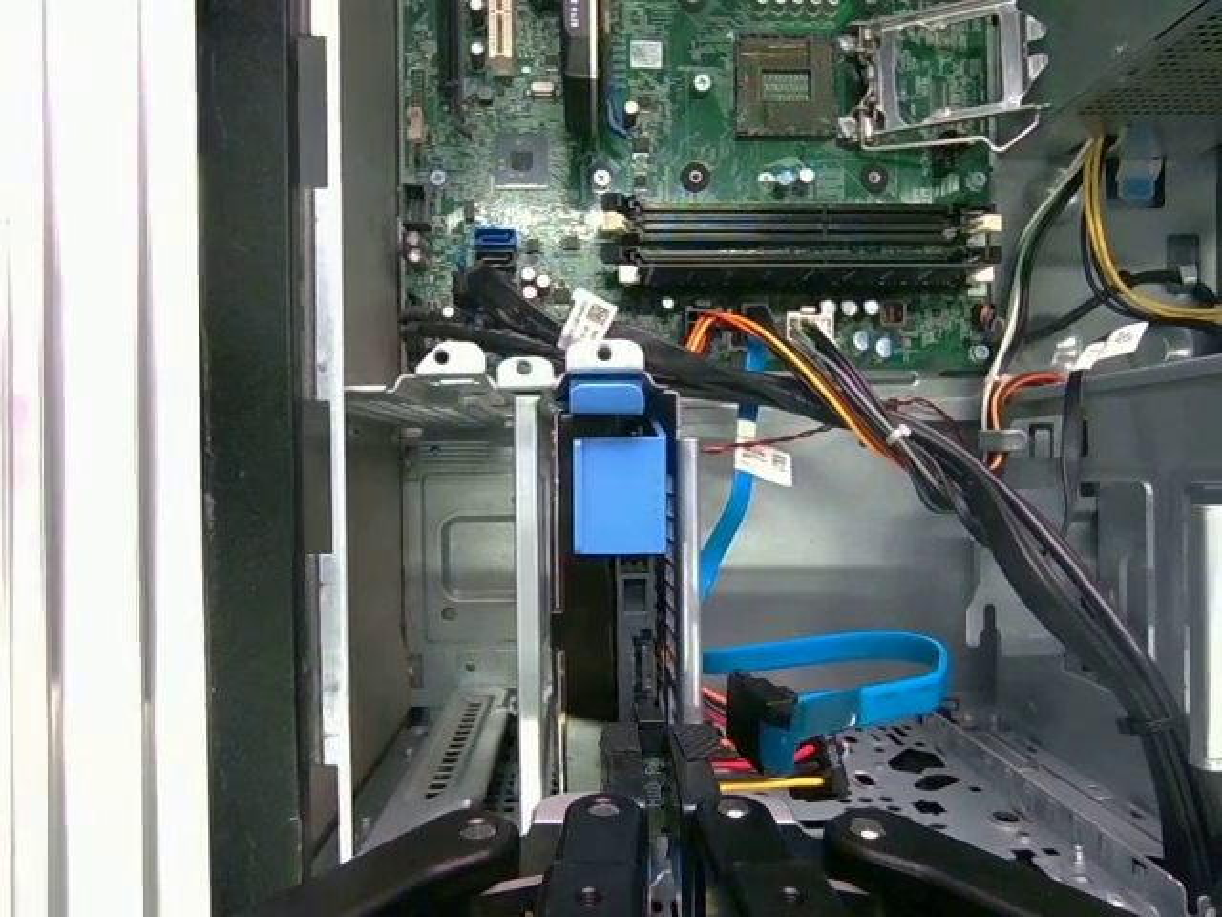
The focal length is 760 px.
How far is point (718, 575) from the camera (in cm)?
33.4
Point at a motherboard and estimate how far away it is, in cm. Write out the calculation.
Position in the image: (655, 157)
Edge pixels: (401, 186), (990, 186)
Size in pixels = 990 - 401 = 589 px
True size ≈ 24.5 cm
Depth = focal length * true size / size in pixels = 760 * 24.5 / 589 = 31.6 cm
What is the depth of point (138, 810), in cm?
32.6
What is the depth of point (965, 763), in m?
0.281
